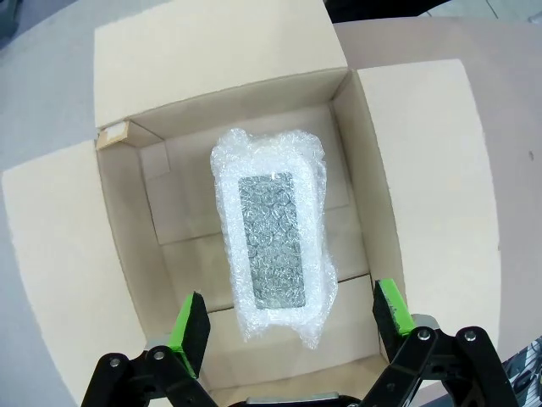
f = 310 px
The distance from the camera to the cardboard box located at x=406, y=153 is 0.25 meters.
Taking depth into account, pixel x=297, y=80 and pixel x=277, y=275 are 0.17 meters apart.
The distance between the lens and pixel x=480, y=245 is 0.26 meters.
distance from pixel x=241, y=108 to the cardboard box located at x=406, y=153 is roughly 0.17 meters
